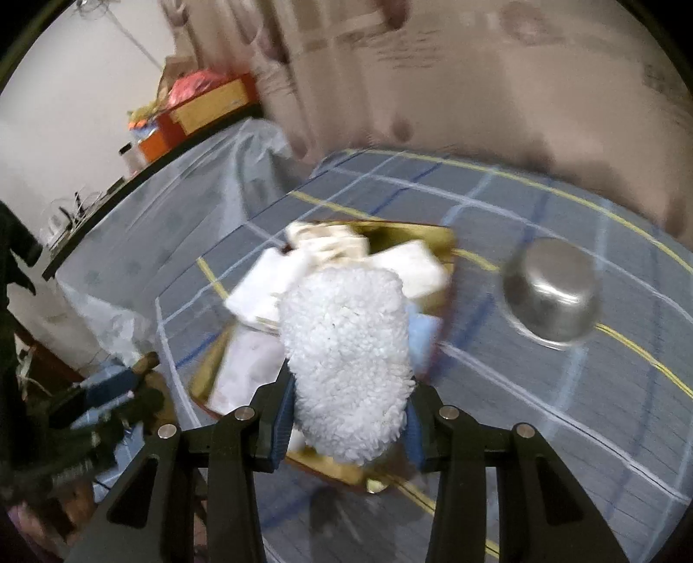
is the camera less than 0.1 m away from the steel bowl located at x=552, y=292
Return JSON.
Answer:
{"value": false}
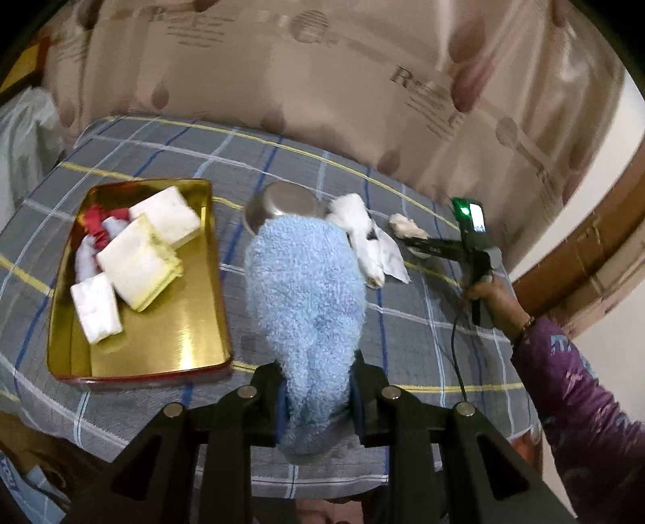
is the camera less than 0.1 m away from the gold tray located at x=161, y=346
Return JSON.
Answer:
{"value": false}
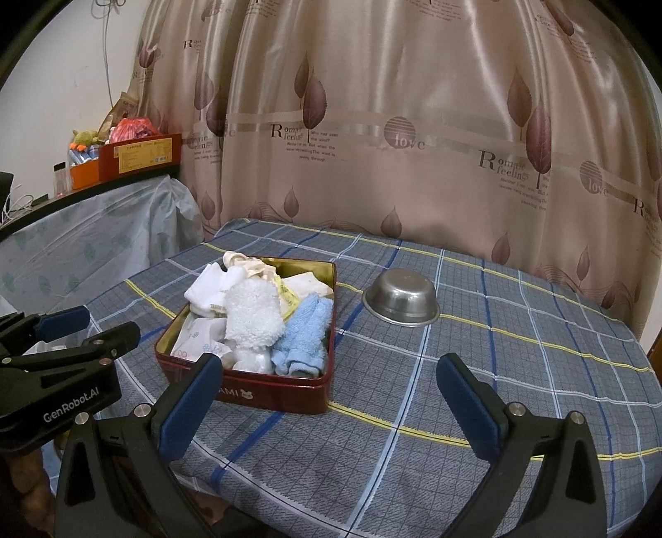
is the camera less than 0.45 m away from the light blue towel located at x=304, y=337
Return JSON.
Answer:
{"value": true}
